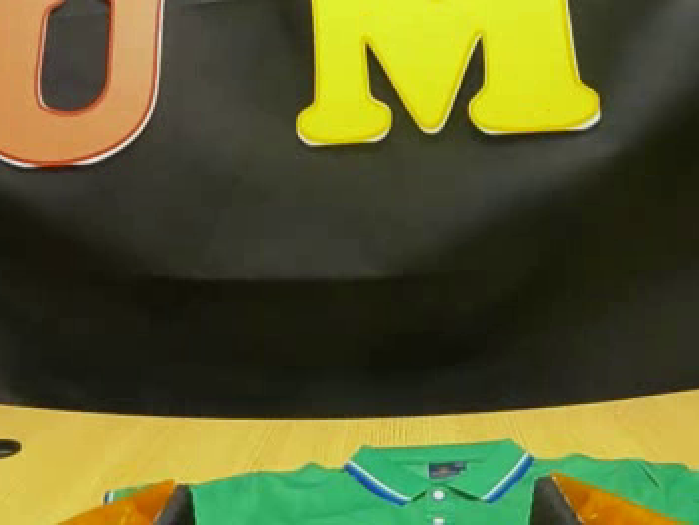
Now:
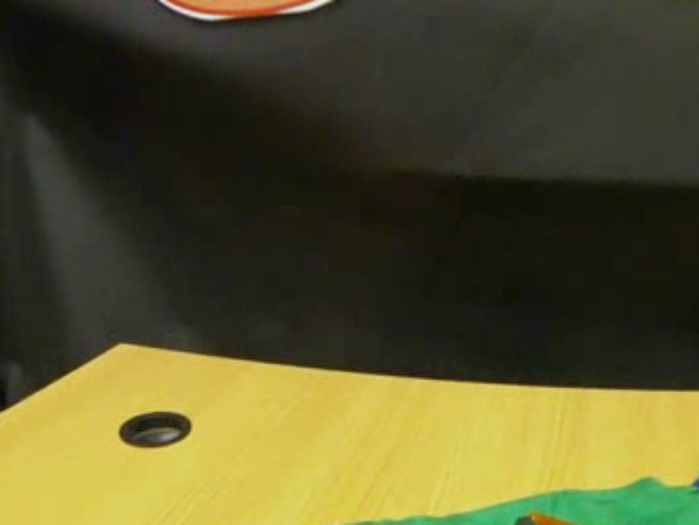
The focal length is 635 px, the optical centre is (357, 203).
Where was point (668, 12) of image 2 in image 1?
[334, 160]
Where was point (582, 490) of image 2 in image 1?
[270, 471]
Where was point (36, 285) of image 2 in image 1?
out of view
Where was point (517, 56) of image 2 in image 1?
[228, 193]
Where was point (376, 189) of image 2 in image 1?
[137, 287]
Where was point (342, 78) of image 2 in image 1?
[111, 209]
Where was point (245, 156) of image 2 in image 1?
[47, 263]
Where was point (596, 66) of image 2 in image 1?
[282, 199]
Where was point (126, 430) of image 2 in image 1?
out of view
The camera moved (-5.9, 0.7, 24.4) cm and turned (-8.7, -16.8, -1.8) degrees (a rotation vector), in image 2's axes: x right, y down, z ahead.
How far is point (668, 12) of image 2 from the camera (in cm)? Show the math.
In image 1: (334, 160)
Lens distortion: too large to triangulate
Depth: about 43.5 cm
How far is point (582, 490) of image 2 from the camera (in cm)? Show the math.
In image 1: (270, 471)
Lens distortion: too large to triangulate
Depth: about 33.7 cm
